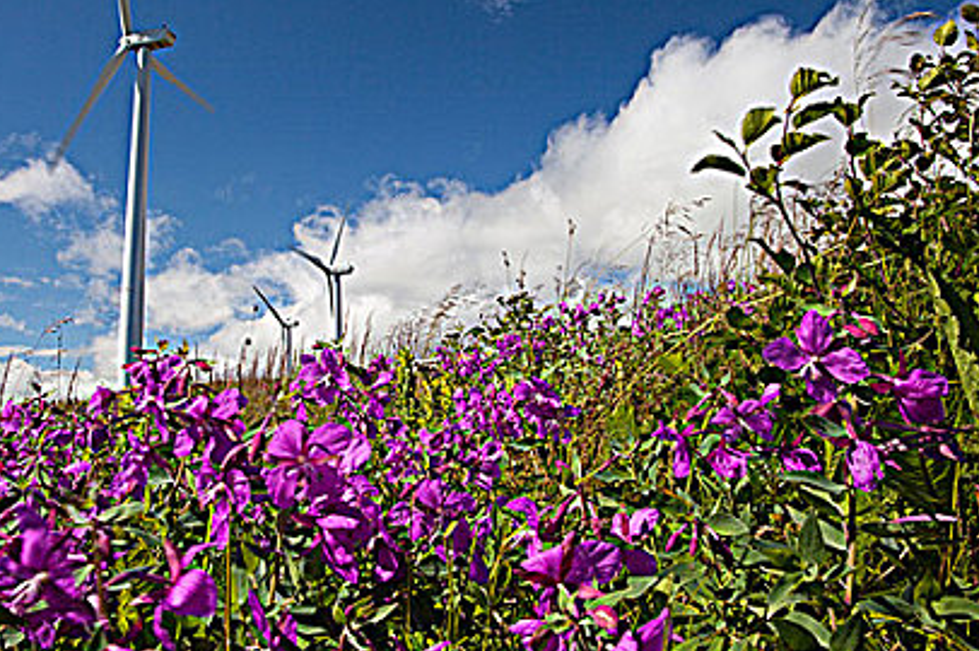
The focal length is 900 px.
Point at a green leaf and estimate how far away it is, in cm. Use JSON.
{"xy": [970, 353], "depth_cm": 49.5}
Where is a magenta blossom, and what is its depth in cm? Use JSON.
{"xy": [816, 358], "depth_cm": 43.3}
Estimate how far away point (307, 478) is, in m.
0.386
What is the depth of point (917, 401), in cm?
42.8
